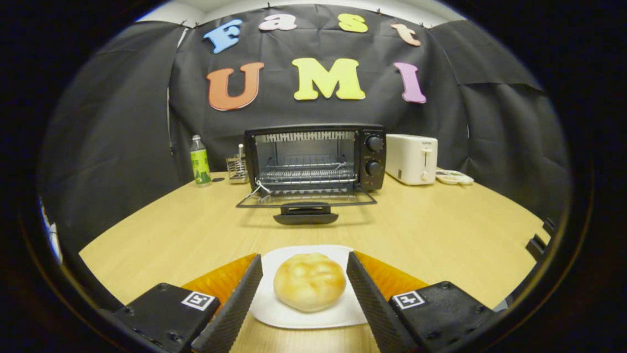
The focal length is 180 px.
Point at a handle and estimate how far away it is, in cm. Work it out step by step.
Position in the image: (306, 213)
Edges: (280, 213), (334, 213)
Size in pixels = 334 - 280 = 54 px
True size ≈ 9.3 cm
Distance = focal length · true size / size in pixels = 180 · 9.3 / 54 = 31.0 cm
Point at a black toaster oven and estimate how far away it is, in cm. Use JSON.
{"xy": [315, 158], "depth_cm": 64.1}
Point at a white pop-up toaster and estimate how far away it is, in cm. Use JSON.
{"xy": [411, 159], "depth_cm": 45.2}
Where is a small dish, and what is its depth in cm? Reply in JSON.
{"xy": [454, 177], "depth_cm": 48.5}
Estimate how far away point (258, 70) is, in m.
0.703
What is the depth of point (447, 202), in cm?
35.8
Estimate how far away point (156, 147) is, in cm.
66.2
